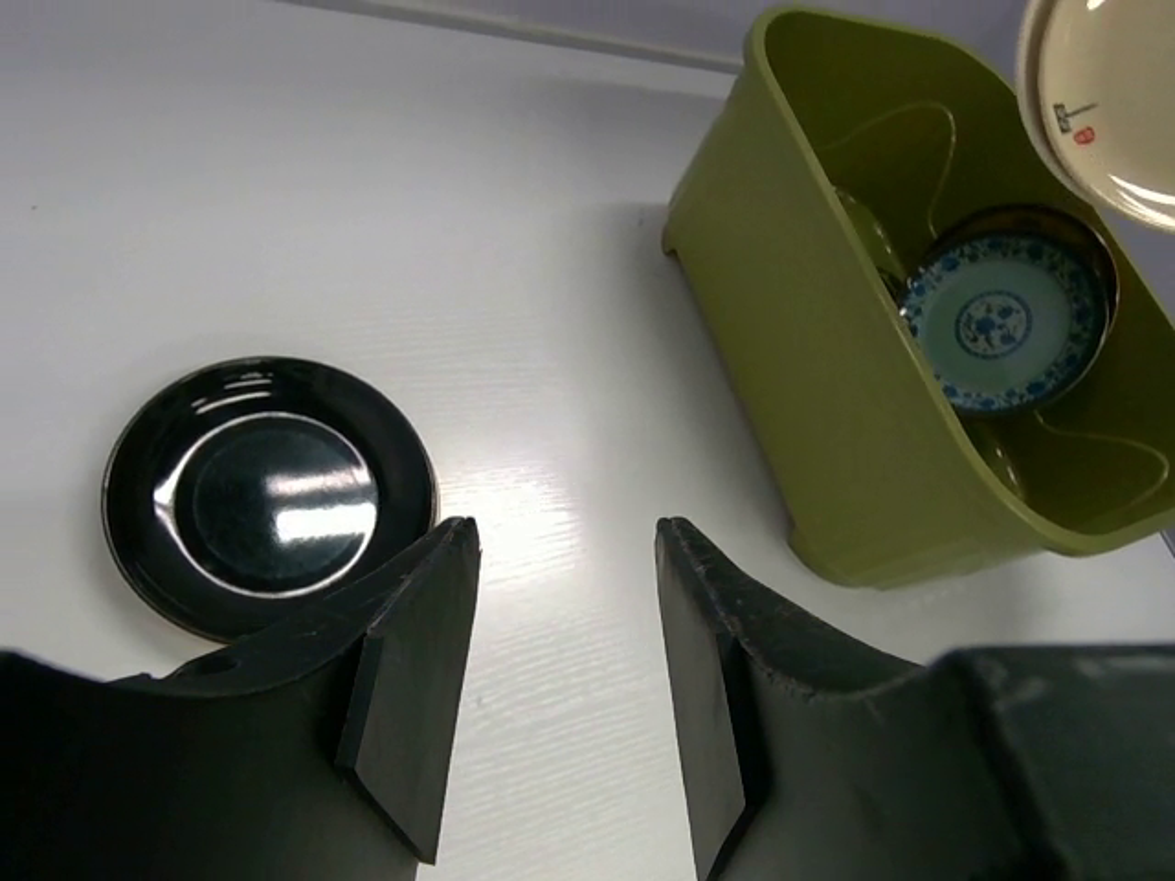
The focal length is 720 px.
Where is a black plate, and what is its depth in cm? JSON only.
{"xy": [267, 496], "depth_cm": 34.2}
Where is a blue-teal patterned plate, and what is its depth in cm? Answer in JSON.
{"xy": [999, 331], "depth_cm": 54.7}
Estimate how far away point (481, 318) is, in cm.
45.9
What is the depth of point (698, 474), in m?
0.474
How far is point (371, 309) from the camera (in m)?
0.430
